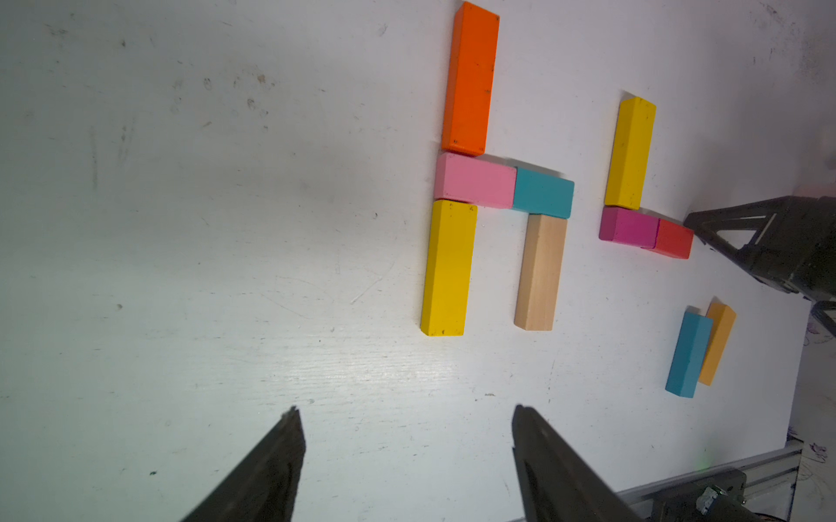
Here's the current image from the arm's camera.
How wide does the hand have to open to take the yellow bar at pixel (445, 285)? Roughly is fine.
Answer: Around 31 millimetres
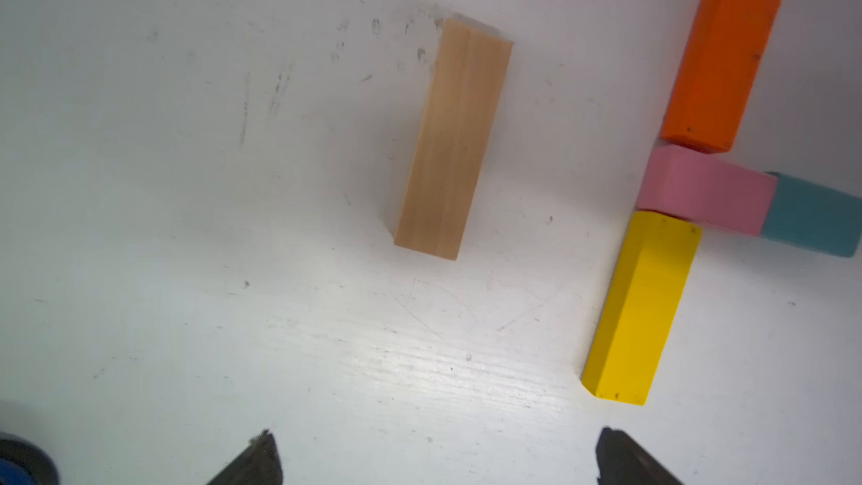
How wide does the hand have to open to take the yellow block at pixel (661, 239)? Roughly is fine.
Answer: Around 32 millimetres
